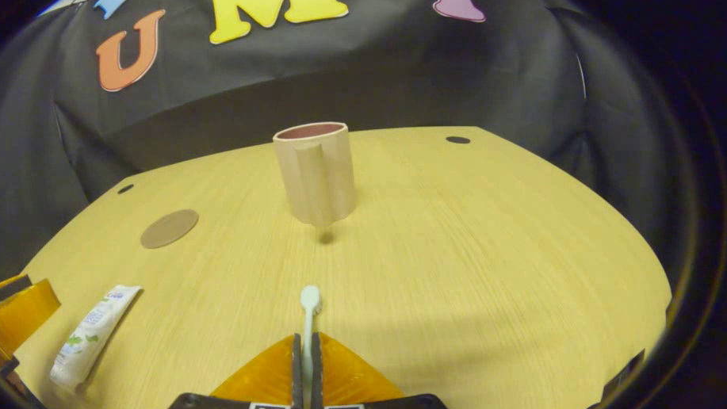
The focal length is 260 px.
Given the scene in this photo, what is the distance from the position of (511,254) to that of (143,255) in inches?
16.37

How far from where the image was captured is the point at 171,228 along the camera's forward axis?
0.918 ft

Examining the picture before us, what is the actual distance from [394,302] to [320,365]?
8.8 cm

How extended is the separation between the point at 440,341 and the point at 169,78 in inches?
32.16

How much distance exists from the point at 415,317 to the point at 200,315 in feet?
0.551

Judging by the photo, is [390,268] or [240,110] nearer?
[390,268]

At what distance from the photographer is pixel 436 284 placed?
0.185 meters

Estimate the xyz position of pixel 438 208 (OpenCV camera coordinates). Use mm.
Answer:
(86, 4, 283)

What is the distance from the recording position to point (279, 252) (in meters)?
0.230

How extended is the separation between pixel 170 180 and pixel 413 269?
22.38 inches

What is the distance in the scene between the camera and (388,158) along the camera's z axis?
1.435 feet

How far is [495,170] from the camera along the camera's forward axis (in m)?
0.374

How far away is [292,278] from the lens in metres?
0.198

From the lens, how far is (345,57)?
50.5 centimetres

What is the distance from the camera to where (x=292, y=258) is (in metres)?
0.222

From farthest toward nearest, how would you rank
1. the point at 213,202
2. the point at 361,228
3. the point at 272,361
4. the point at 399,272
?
the point at 213,202, the point at 361,228, the point at 399,272, the point at 272,361

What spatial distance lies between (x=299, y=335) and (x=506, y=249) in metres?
0.200

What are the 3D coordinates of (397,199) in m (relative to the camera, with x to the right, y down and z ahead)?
(0.042, -0.007, 0.309)

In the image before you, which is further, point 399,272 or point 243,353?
point 399,272

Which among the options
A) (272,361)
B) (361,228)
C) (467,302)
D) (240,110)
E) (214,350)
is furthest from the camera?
(240,110)

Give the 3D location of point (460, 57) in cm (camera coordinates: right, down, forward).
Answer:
(26.8, -42.2, 50.6)

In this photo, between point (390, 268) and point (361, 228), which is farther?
point (361, 228)

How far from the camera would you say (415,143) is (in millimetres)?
509
